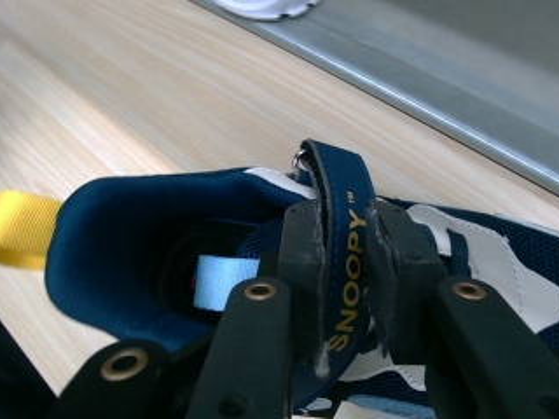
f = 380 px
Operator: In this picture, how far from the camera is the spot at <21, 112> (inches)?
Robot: 11.6
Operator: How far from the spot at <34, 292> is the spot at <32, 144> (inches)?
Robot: 4.3
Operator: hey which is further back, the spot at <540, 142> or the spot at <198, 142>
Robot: spot at <198, 142>
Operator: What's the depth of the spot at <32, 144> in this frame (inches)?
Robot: 11.0
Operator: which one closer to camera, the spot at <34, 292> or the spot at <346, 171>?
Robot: spot at <346, 171>
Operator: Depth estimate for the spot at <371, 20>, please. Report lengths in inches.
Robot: 9.6
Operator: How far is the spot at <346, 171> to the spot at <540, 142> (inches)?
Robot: 5.5
